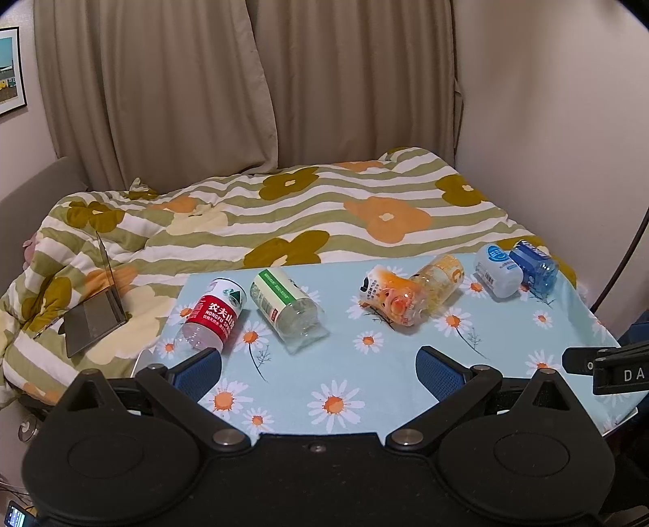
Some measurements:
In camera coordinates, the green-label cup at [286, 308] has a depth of 36.6 centimeters.
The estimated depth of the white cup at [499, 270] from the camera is 39.9 centimeters.
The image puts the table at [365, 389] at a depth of 33.4 centimeters.
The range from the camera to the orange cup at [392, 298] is 37.9 centimeters.
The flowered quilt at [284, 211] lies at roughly 106.5 centimeters from the camera.
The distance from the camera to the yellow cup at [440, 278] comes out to 39.5 centimeters.
